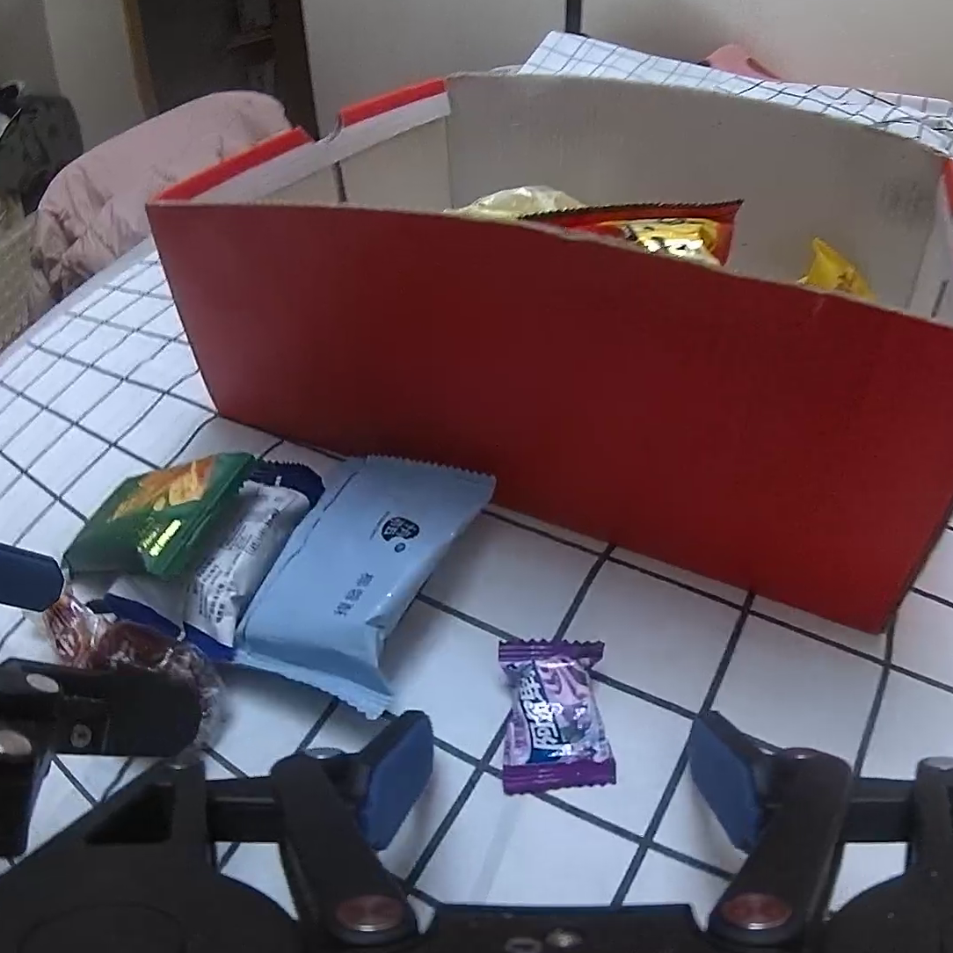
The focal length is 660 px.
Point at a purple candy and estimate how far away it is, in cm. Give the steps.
Location: (558, 716)
Opposite edges: (556, 640), (558, 789)
Size in pixels = sqrt((558 - 556)**2 + (789 - 640)**2) = 149 px
True size ~ 4.0 cm
Depth = focal length * true size / size in pixels = 660 * 4.0 / 149 = 17.7 cm
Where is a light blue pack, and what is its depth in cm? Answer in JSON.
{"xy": [365, 580], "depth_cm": 17.7}
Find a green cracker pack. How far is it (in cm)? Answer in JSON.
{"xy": [158, 514], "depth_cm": 17.8}
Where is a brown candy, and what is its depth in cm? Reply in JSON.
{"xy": [149, 655], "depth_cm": 15.0}
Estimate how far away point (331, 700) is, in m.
0.18
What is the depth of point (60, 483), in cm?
23.9
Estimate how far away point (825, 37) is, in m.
0.72
